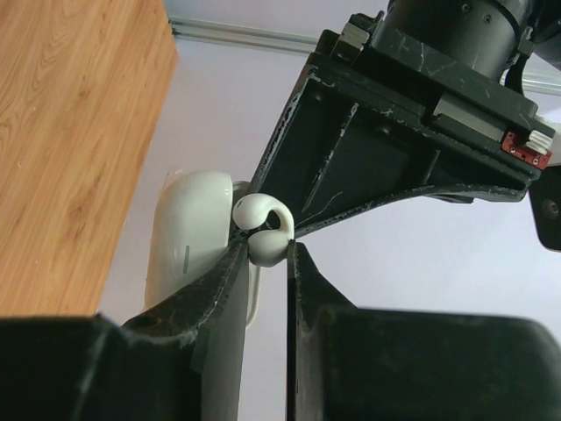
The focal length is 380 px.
Operator: Give a pixel on the white earbud, and its distance along the optical axis in inches. Write none for anything that's not in the picture.
Robot: (268, 248), 5.5 inches
Operator: Let me know the depth of the spot at pixel (355, 246). In inches, please.
Robot: I'd say 27.1 inches.
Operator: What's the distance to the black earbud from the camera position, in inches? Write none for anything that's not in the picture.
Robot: none
